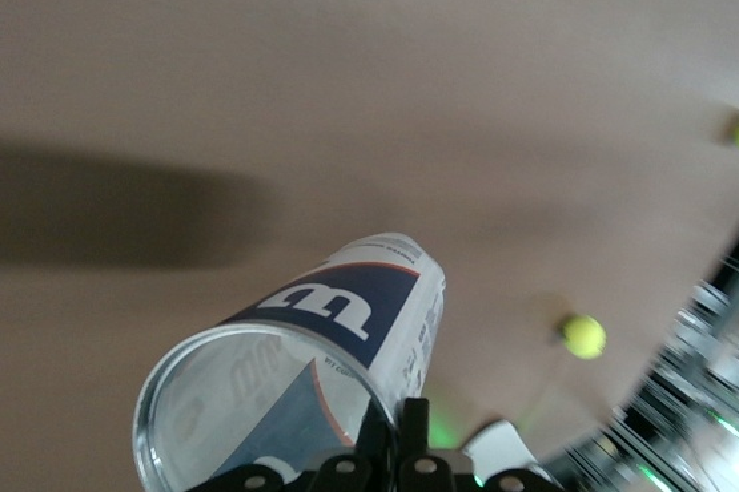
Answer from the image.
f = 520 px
Prompt: Nudging the tennis ball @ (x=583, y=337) so it sits further from the image's vertical centre line means moving it which way, right or left?
Response: right

Prompt: To centre the tennis ball, which direction would be productive to pan, left or right?
Response: right

